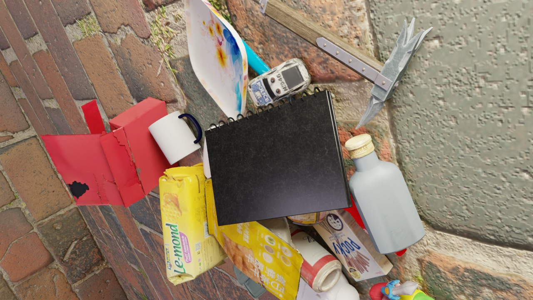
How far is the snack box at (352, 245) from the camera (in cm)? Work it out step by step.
Edge pixels: (325, 212), (379, 276)
Physical span ~ 14.3 cm
Apparent span = sqrt((379 - 325)**2 + (276 - 212)**2) = 84 px
Focal length ~ 380 px
Distance from the camera = focal length * physical span / apparent span = 380 * 14.3 / 84 = 64.7 cm
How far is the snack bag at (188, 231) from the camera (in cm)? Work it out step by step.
Edge pixels: (167, 168), (196, 277)
Physical span ~ 23.4 cm
Apparent span = sqrt((196 - 167)**2 + (277 - 168)**2) = 113 px
Distance from the camera = focal length * physical span / apparent span = 380 * 23.4 / 113 = 78.7 cm
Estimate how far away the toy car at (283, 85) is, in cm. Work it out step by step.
Edge pixels: (250, 97), (307, 69)
Physical span ~ 9.4 cm
Apparent span = sqrt((307 - 250)**2 + (97 - 69)**2) = 64 px
Distance from the camera = focal length * physical span / apparent span = 380 * 9.4 / 64 = 55.8 cm
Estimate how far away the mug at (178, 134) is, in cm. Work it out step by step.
Edge pixels: (159, 146), (198, 122)
Physical span ~ 10.3 cm
Apparent span = sqrt((198 - 159)**2 + (146 - 122)**2) = 46 px
Distance from the camera = focal length * physical span / apparent span = 380 * 10.3 / 46 = 85.1 cm
